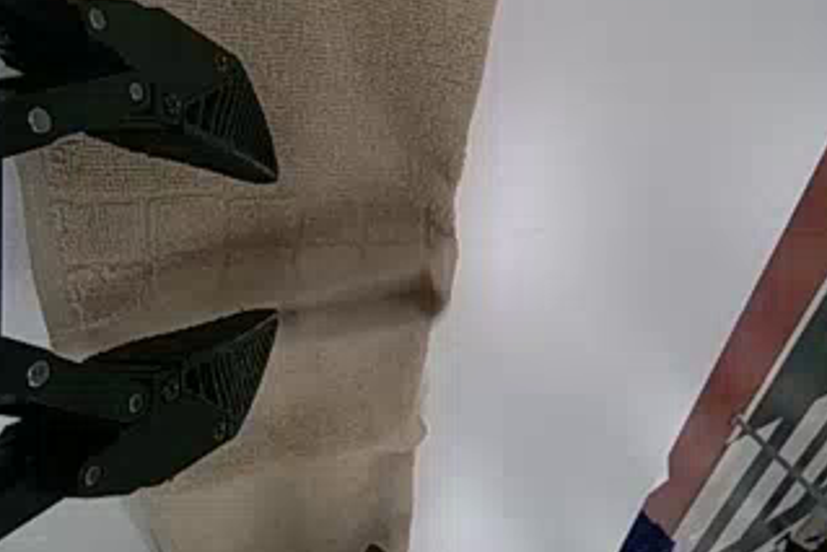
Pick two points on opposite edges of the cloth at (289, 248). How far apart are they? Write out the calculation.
True span ~ 18.3 cm
Edges: (32, 248), (454, 248)
Apparent span = 454 - 32 = 422 px
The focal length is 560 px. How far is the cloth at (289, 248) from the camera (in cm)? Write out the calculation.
Distance = focal length * true span / apparent span = 560 * 18.3 / 422 = 24.3 cm
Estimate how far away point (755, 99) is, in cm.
38.1
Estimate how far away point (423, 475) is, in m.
0.437
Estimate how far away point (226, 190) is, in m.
0.237
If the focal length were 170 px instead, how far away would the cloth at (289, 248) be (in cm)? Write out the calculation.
Distance = focal length * true span / apparent span = 170 * 18.3 / 422 = 7.4 cm
